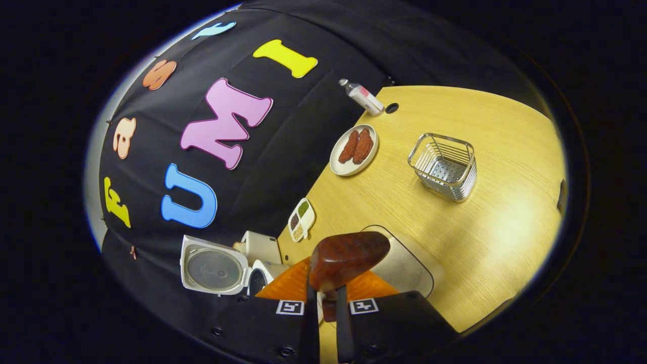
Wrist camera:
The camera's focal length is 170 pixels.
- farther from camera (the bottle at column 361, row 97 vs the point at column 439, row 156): The bottle at column 361, row 97
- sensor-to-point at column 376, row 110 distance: 47 centimetres
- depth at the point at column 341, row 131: 72 centimetres
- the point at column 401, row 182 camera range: 34 centimetres
